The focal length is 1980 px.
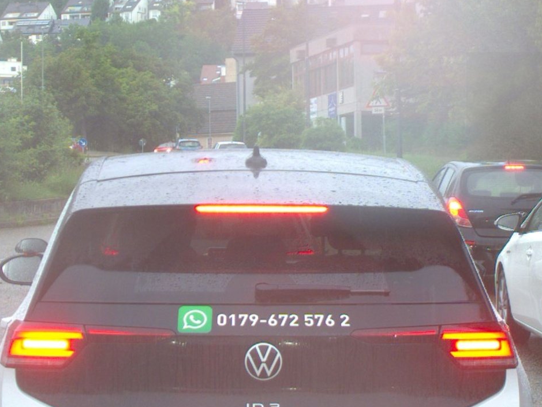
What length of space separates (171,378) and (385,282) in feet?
2.25

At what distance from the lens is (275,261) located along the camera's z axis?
580 cm

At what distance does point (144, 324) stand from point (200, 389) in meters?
0.26

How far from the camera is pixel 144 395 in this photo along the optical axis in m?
5.78

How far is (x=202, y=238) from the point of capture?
19.2ft

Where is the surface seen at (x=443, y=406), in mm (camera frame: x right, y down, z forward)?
(507, 593, 5825)

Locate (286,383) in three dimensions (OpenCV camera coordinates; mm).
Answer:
(43, 519, 5769)

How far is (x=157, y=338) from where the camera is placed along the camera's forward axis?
18.8 feet

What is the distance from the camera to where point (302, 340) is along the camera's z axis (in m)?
5.77

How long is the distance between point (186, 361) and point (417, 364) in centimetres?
67

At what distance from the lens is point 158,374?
575cm

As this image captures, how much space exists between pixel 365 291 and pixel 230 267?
427 millimetres

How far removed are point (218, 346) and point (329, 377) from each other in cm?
34

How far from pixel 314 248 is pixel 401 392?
1.61 feet

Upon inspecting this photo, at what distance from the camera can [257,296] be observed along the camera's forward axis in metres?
5.76

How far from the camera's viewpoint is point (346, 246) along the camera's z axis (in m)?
5.77

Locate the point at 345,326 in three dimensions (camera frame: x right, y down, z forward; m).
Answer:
(0.22, 0.36, 5.82)

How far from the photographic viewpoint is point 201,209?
5824mm
